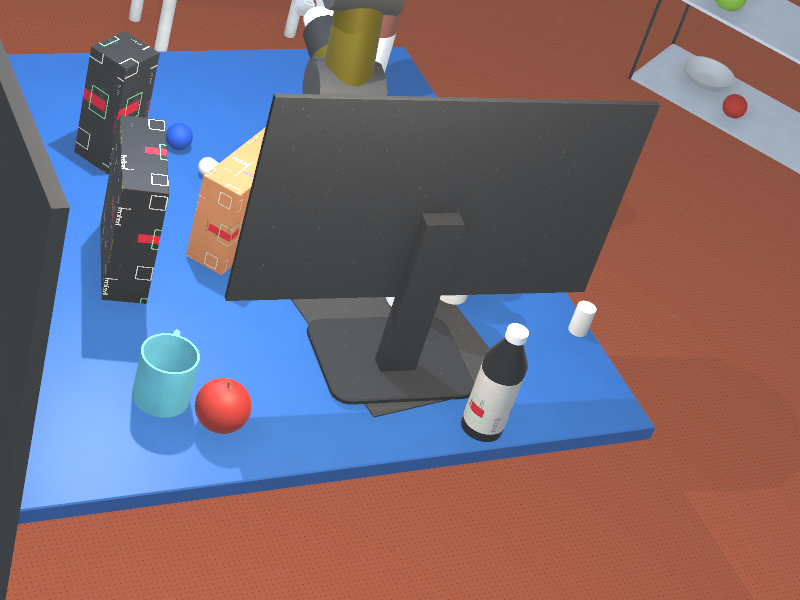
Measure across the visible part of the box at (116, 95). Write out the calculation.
True size ~ 21.6 cm
Endpoints: (102, 170), (128, 33)
Size in the image = sqrt((128 - 102)**2 + (170 - 33)**2) = 139 px
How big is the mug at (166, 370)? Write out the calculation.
True size ~ 11.7 cm
Endpoints: (157, 416), (175, 330)
Size in the image = sqrt((175 - 157)**2 + (416 - 330)**2) = 88 px
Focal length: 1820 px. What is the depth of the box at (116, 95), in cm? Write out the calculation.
Depth = focal length * true size / size in the image = 1820 * 21.6 / 139 = 282.8 cm
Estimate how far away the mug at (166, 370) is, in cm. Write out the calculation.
Depth = focal length * true size / size in the image = 1820 * 11.7 / 88 = 242.0 cm
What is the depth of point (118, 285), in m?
2.556
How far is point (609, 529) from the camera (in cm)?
340.4
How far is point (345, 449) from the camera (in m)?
2.462
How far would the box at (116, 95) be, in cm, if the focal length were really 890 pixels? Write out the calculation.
Depth = focal length * true size / size in the image = 890 * 21.6 / 139 = 138.3 cm
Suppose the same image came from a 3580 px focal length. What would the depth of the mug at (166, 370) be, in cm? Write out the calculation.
Depth = focal length * true size / size in the image = 3580 * 11.7 / 88 = 476.0 cm
